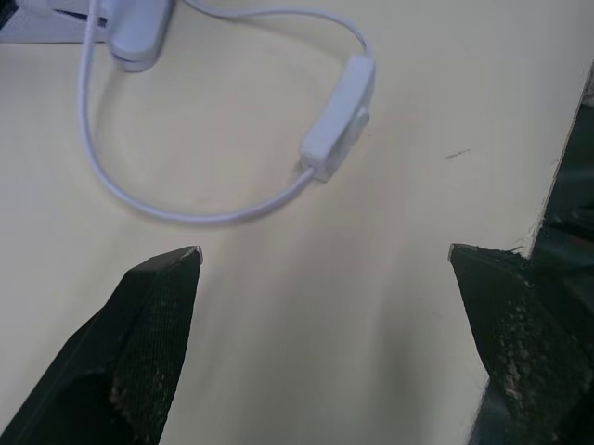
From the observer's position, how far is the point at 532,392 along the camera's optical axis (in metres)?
0.067

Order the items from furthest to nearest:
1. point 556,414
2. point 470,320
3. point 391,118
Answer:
point 391,118
point 470,320
point 556,414

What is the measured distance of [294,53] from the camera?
0.209m

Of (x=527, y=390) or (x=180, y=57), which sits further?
(x=180, y=57)

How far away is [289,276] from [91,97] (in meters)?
0.154

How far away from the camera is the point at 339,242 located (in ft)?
0.534

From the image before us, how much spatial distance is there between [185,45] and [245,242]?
0.442 ft

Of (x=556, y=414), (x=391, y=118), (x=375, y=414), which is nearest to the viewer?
(x=556, y=414)

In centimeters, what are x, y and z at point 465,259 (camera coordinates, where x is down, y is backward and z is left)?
(0.9, -9.4, -4.3)

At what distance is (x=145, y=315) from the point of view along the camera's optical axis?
0.219ft

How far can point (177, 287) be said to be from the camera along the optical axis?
84mm

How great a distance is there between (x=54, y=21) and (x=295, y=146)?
17.2cm

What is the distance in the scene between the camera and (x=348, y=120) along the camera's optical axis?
0.160 meters

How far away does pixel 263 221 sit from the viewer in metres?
0.169

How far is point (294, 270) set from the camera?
0.159m

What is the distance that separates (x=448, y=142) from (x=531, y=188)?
4.4 cm

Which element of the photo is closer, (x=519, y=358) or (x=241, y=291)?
(x=519, y=358)

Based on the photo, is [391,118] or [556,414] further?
[391,118]

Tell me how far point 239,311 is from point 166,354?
0.076m

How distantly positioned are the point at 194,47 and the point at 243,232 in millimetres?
126

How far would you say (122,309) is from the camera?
0.067 meters

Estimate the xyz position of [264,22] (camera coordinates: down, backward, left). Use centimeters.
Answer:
(-12.3, -22.1, 2.0)

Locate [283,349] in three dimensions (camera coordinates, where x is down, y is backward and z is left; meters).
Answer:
(0.050, -0.143, 0.005)
